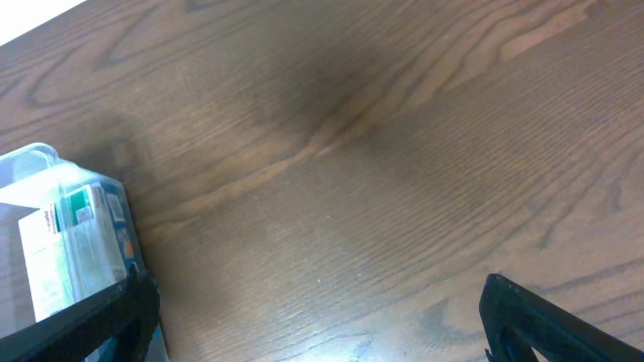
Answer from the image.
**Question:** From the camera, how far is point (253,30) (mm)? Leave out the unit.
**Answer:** 391

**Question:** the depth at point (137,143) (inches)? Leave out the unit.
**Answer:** 15.0

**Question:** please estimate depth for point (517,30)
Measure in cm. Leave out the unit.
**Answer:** 34.6

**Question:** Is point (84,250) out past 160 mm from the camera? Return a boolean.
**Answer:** True

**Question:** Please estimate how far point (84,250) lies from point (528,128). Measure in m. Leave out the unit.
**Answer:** 0.445

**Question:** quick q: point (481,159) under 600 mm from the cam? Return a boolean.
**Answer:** True

